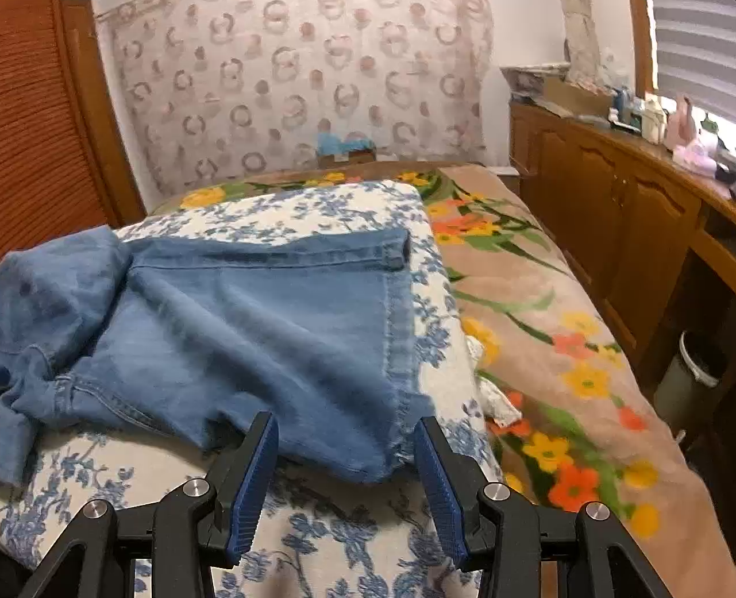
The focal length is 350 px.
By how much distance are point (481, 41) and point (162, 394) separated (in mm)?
2238

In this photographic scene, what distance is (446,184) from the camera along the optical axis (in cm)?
120.2

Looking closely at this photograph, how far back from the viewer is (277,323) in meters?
0.215

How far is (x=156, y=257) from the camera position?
1.019 ft

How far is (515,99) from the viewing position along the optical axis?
69.00 inches

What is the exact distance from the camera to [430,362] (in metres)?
0.202

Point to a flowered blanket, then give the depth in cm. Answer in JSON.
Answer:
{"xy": [555, 352], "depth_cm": 53.2}

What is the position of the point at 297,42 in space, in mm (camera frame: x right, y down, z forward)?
(-367, -1481, 1612)

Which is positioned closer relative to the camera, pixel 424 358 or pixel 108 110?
pixel 424 358

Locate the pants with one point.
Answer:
(250, 328)

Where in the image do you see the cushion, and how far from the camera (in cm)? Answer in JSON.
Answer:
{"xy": [343, 597], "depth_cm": 10.3}

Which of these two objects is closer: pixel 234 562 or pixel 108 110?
pixel 234 562

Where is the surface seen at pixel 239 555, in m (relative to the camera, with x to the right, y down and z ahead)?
(-0.027, 0.056, 0.059)

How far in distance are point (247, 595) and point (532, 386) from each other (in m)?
0.481

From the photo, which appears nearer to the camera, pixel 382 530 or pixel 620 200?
pixel 382 530

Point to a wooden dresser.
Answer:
(643,226)

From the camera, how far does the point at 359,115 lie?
6.197ft

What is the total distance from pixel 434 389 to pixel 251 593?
138 mm

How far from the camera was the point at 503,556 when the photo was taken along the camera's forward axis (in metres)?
0.052

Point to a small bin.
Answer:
(700,374)

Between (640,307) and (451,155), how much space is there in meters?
1.432

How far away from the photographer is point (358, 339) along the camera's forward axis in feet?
0.712
